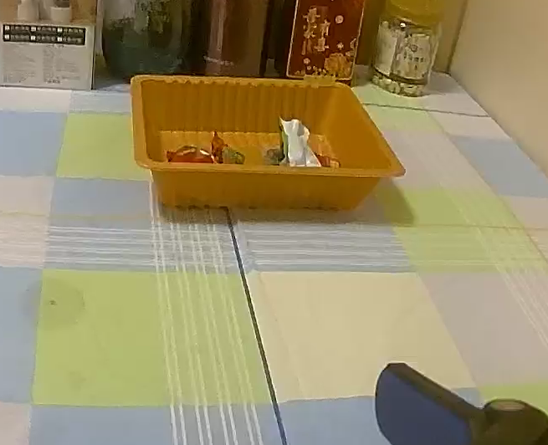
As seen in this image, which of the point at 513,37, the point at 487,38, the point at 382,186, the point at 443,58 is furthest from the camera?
the point at 443,58

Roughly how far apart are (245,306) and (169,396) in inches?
4.61

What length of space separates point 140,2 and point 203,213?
0.328m

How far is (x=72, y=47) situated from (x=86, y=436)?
1.757ft

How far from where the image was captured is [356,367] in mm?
485

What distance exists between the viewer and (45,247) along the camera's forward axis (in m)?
0.531

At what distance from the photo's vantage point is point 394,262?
605 millimetres

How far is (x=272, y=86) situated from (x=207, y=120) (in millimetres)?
89

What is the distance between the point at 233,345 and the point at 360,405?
111 millimetres

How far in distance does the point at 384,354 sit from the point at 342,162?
291 mm

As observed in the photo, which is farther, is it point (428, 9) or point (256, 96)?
point (428, 9)

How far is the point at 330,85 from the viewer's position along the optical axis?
76.4 cm

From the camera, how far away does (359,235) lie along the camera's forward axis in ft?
2.074

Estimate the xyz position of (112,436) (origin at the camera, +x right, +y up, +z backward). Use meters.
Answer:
(-0.105, -0.145, -0.393)

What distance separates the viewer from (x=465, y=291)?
1.918ft

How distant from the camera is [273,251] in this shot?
589mm

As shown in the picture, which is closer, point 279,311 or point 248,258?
point 279,311

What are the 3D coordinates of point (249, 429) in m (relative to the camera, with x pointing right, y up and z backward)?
(-0.014, -0.144, -0.421)

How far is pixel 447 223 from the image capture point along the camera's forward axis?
675 mm

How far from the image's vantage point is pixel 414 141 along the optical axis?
824 millimetres

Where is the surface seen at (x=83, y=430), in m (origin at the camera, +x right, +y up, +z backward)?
(-0.125, -0.141, -0.391)

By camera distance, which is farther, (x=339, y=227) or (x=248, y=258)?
(x=339, y=227)

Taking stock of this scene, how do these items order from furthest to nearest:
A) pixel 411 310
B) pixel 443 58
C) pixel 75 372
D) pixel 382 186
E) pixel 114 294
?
1. pixel 443 58
2. pixel 382 186
3. pixel 411 310
4. pixel 114 294
5. pixel 75 372
